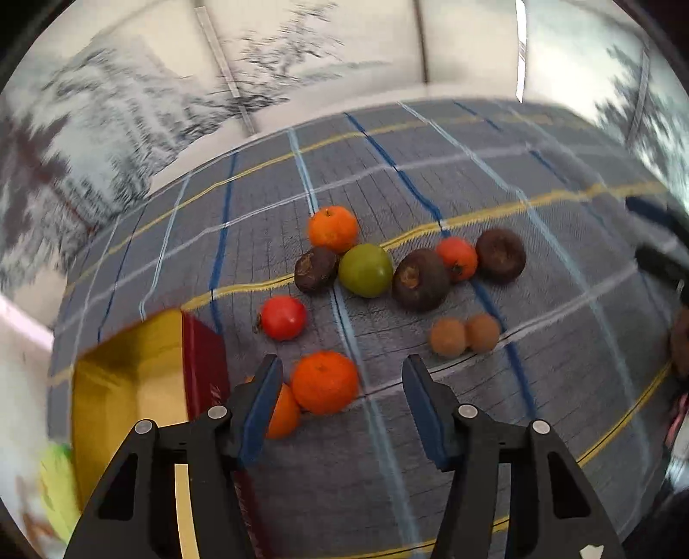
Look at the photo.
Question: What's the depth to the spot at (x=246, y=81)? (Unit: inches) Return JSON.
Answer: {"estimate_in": 16.7}

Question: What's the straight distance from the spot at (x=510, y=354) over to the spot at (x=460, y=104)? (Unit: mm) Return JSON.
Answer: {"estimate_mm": 464}

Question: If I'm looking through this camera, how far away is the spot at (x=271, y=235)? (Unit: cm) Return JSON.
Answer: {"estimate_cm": 24.9}

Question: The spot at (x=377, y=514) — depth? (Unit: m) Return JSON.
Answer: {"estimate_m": 0.113}

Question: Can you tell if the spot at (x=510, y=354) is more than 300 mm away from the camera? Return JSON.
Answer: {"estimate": false}

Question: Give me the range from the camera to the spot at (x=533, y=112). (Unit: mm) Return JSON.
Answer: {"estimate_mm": 339}

